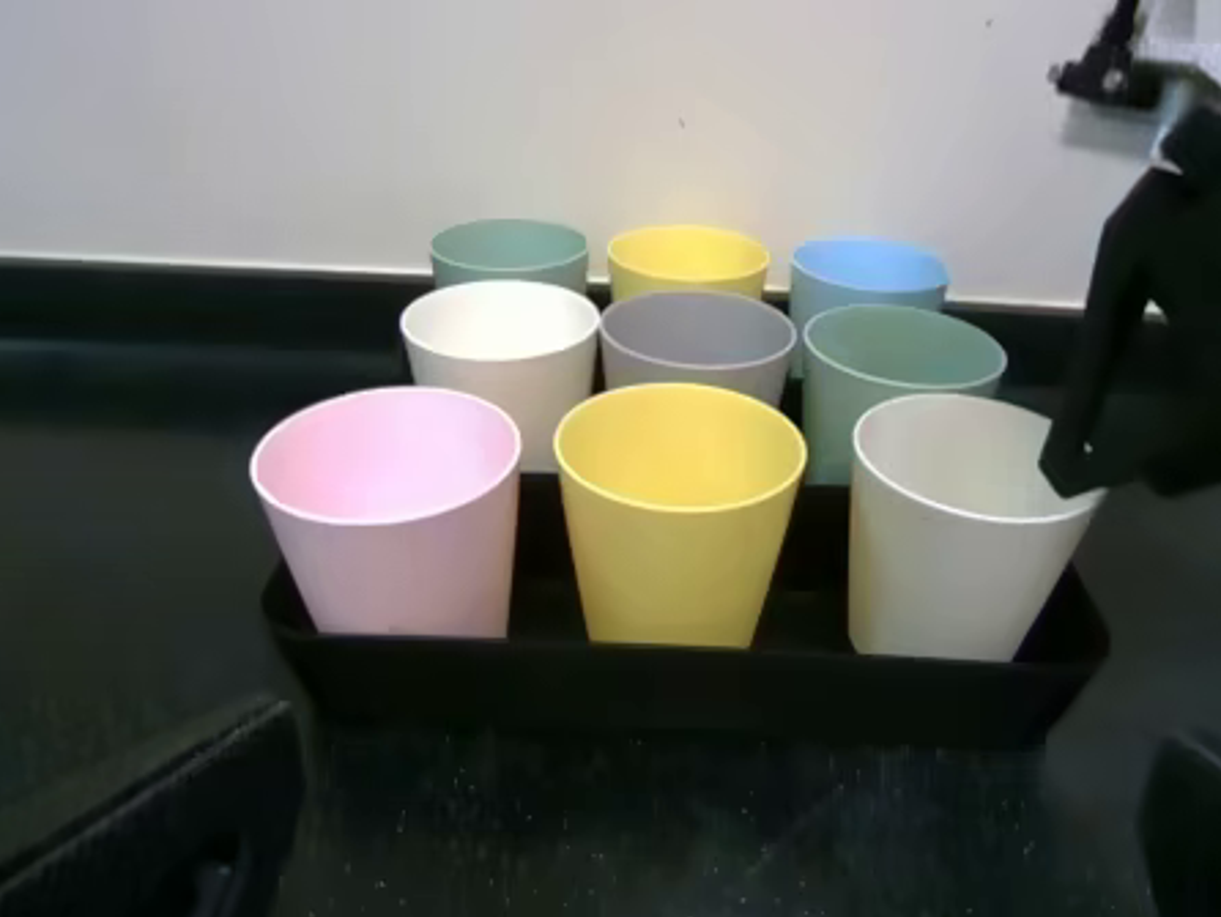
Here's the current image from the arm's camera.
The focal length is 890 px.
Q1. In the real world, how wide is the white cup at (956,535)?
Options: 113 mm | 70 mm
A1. 70 mm

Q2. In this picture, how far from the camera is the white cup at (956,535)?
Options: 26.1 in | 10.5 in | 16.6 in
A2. 10.5 in

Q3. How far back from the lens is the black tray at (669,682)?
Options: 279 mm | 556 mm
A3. 279 mm

